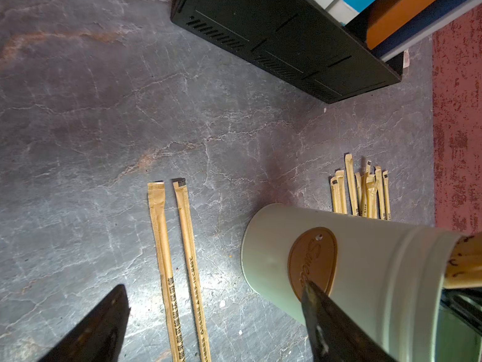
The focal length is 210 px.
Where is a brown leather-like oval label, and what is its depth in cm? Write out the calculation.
Pixel: (312, 254)
Edge pixels: (288, 263), (335, 263)
Apparent size = 335 - 288 = 47 px
Actual size ≈ 3.8 cm
Depth = focal length · actual size / apparent size = 210 · 3.8 / 47 = 17.0 cm
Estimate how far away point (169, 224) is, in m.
0.195
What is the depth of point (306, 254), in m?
0.174
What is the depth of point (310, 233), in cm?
18.3
